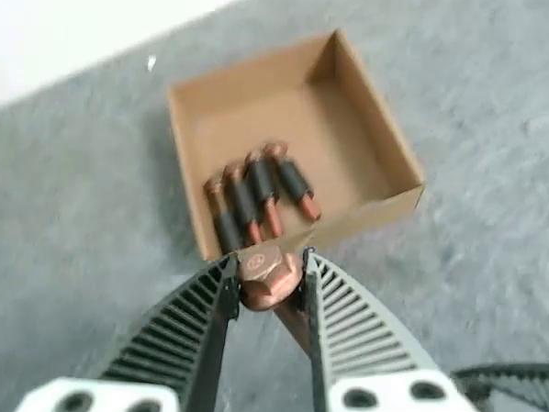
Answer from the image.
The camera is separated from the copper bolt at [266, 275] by 4.8 inches.
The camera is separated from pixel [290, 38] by 15.9 inches.
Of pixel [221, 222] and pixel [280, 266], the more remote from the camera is pixel [221, 222].
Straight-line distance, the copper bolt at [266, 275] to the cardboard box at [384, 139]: 8.8 inches.
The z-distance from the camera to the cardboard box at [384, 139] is 12.4 inches.
